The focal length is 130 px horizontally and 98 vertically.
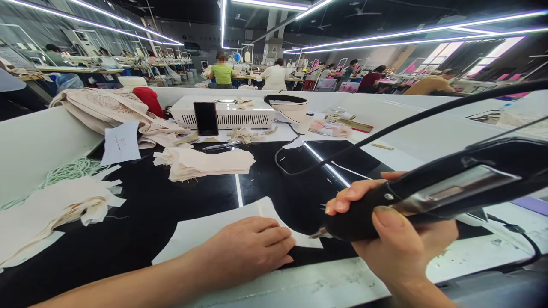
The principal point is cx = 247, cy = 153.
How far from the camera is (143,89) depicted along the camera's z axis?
49.0 cm

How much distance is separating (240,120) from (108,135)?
41.4cm

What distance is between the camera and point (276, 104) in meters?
0.591

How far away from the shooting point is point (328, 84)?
450.1 cm

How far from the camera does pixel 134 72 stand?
3.138 metres

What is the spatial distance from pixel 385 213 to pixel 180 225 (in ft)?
0.901

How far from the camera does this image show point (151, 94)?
504mm

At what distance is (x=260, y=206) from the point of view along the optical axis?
0.267 m

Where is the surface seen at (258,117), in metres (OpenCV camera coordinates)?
(0.043, -0.196, 0.538)

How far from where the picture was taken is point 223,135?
1.733 feet

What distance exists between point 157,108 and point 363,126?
99.4cm

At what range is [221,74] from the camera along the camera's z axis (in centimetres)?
215.7

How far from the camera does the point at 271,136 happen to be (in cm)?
52.3

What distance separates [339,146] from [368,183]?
0.548 metres

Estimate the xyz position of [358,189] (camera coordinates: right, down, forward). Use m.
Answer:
(0.112, 0.047, 0.133)

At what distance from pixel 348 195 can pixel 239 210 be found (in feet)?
0.631

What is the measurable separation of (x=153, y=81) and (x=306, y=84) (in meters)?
5.150

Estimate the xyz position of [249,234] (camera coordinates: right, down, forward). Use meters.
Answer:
(0.002, 0.144, 0.177)
